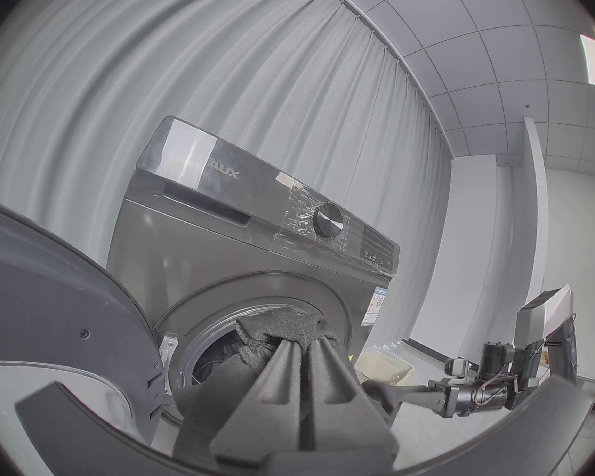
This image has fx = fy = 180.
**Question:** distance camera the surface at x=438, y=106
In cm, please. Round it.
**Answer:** 162

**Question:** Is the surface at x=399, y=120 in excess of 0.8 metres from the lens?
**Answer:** Yep

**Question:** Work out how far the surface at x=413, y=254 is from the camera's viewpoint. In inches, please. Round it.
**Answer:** 66

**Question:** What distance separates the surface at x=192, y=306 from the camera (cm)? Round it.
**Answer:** 24

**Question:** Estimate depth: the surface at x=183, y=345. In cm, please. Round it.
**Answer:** 23

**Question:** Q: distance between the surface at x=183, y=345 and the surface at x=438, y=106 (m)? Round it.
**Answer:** 3.09

